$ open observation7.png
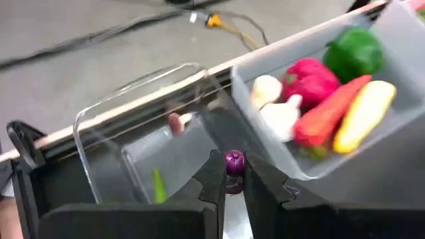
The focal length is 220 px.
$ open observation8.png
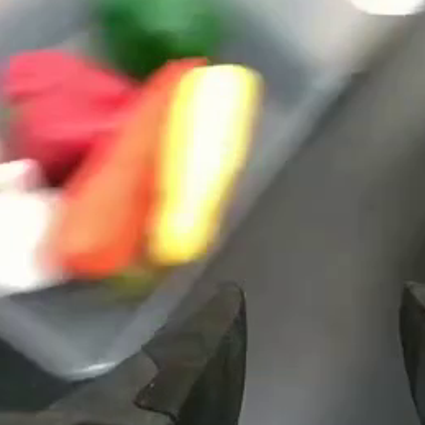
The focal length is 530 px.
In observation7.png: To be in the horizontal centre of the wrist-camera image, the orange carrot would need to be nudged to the left.
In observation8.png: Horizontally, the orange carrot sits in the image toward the left.
